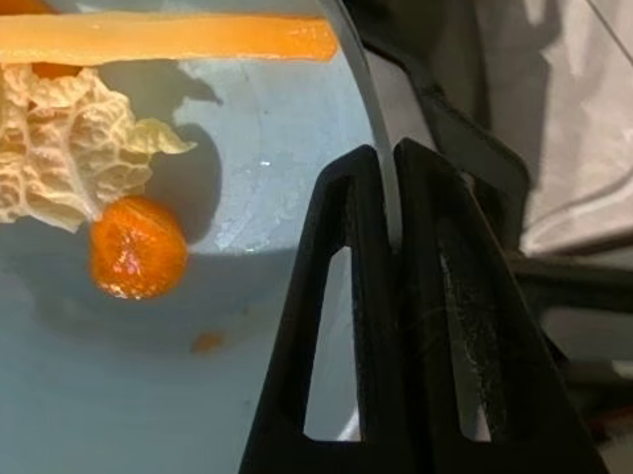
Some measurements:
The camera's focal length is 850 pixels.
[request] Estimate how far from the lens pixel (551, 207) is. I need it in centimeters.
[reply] 96
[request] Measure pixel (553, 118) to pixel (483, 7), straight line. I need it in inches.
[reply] 6
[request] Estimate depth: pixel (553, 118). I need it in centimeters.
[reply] 85
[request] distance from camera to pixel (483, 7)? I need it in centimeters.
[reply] 75
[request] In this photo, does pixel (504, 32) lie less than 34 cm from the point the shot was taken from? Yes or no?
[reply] No.
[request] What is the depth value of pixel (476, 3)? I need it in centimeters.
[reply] 75
